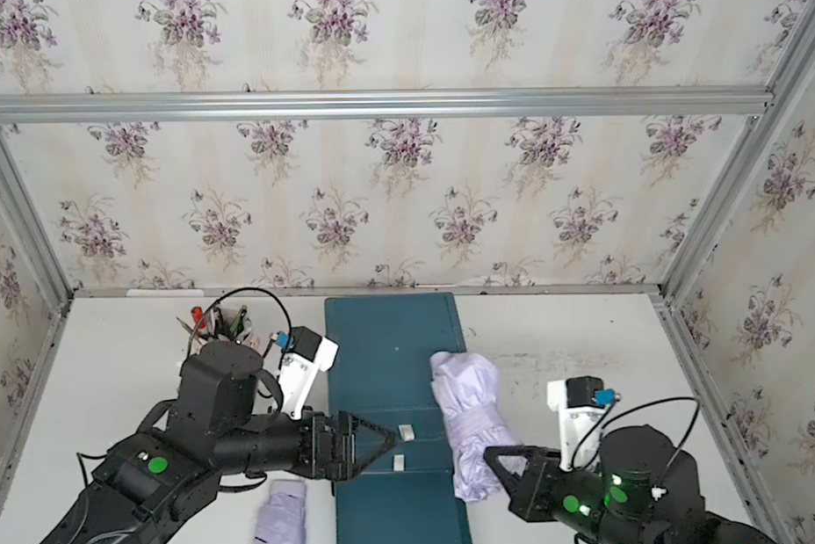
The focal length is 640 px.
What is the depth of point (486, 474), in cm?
68.8
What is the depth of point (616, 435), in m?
0.540
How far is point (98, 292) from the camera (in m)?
1.255
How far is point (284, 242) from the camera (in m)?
1.194
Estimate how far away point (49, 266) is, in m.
1.184
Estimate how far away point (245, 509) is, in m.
0.941
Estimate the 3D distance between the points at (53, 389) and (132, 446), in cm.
65.3
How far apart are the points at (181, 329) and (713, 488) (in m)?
0.848
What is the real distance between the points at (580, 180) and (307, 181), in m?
0.469
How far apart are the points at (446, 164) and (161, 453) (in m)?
0.749
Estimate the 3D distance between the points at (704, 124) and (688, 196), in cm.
13.7
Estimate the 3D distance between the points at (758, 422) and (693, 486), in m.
0.680
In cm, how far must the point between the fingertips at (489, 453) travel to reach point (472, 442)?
2.3
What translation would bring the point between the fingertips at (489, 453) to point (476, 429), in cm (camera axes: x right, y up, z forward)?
-1.5, 2.6, 0.0
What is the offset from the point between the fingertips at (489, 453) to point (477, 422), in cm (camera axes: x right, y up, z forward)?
-1.2, 3.3, 0.9
